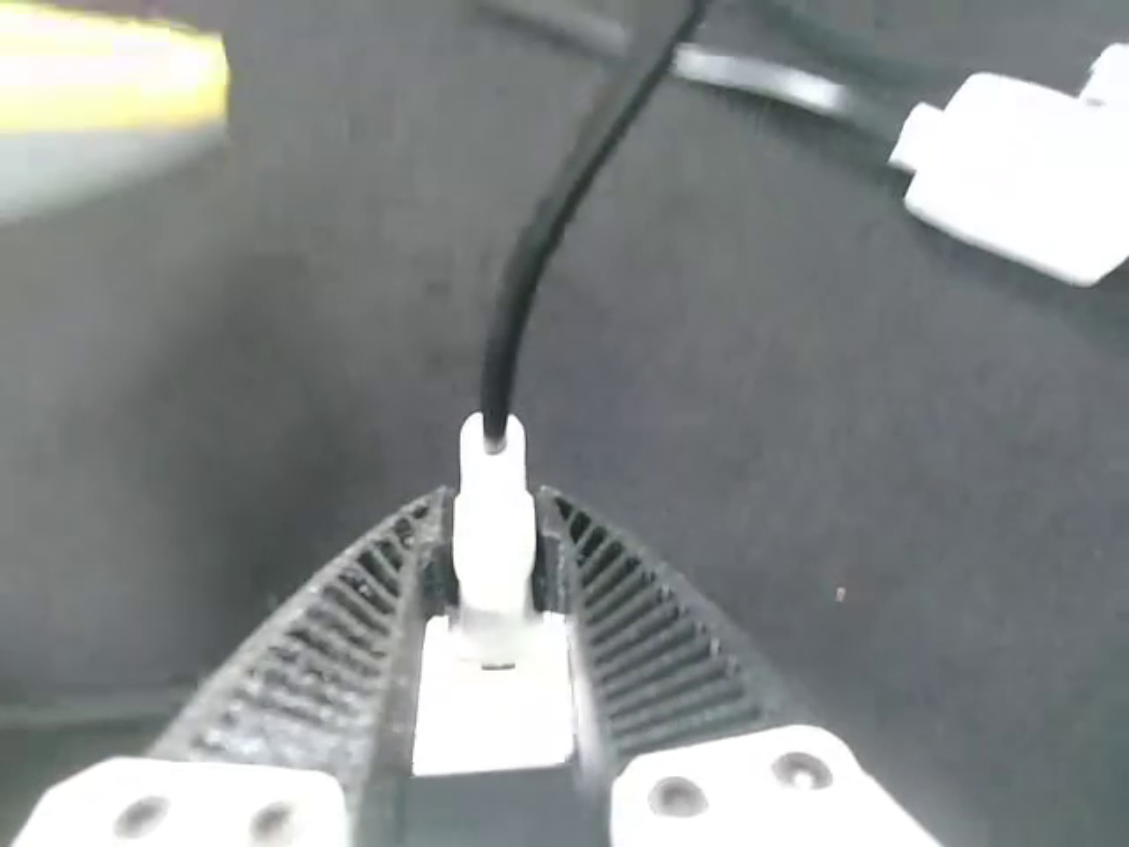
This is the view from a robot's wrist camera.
Please say whether the small white plug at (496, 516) is narrow enough for gripper fingers that open to 1 inch. True or false? Answer: true
Determine if the small white plastic connector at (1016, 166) sits right or left of the small white plug in the picture. Answer: right
Tell me whether the small white plastic connector needs to go down or up in the image to reach the small white plug. Answer: down
With respect to the small white plastic connector, where is the small white plug in depth from the camera: farther or closer? Answer: closer
